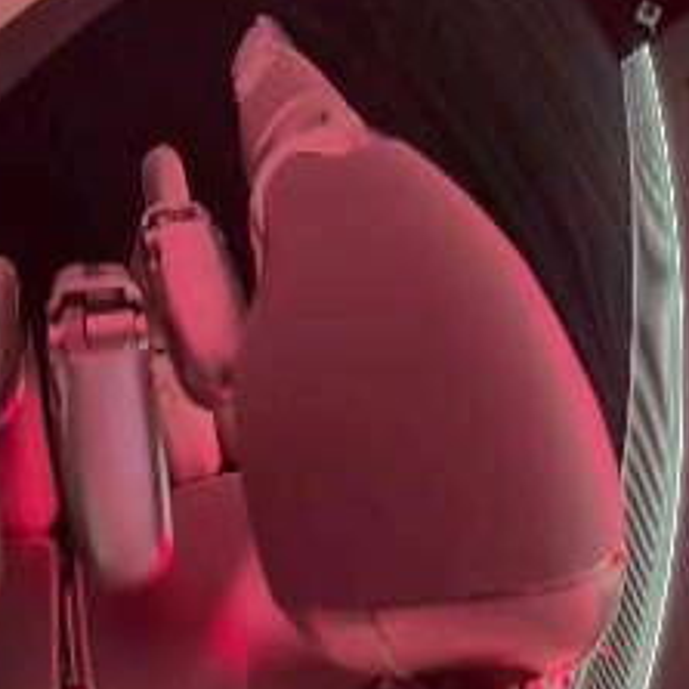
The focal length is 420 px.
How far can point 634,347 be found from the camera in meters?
1.603

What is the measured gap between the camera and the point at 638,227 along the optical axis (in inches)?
69.51

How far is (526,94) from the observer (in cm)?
122.8

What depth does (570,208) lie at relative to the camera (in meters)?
1.321

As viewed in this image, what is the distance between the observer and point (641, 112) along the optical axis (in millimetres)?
1983

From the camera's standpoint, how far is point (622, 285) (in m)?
1.584

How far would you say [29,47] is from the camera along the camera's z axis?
0.192 metres

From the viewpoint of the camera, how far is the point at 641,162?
187.9 cm

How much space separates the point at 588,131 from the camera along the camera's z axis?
1.549 m
